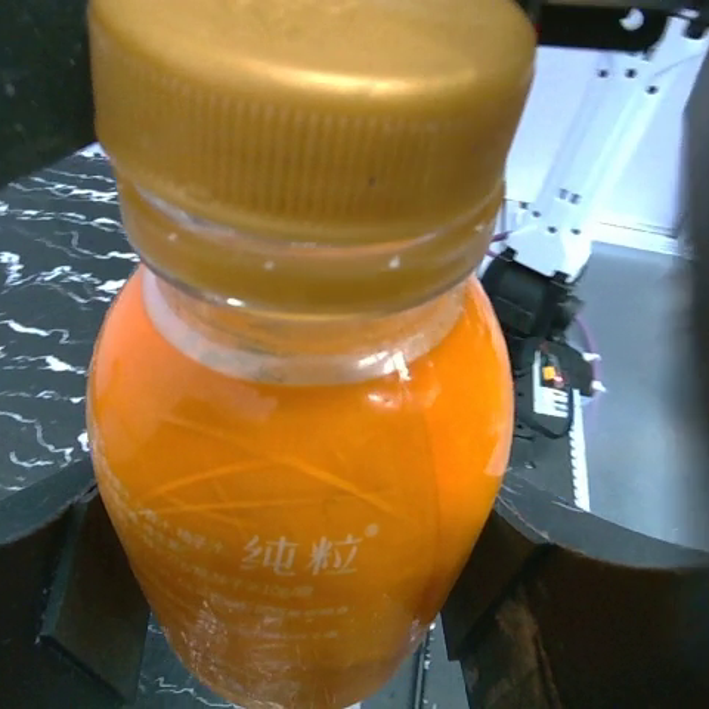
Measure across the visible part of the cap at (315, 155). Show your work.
True span ≈ 3.7 cm
Edge pixels: (110, 155), (505, 155)
Span in pixels = 505 - 110 = 395 px
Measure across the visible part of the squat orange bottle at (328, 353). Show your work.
True span ≈ 5.8 cm
Edge pixels: (95, 353), (506, 354)
Span in pixels = √((506 - 95)² + (354 - 353)²) = 411 px
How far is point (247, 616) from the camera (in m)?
0.082
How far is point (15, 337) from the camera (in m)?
0.611
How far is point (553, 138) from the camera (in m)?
0.747
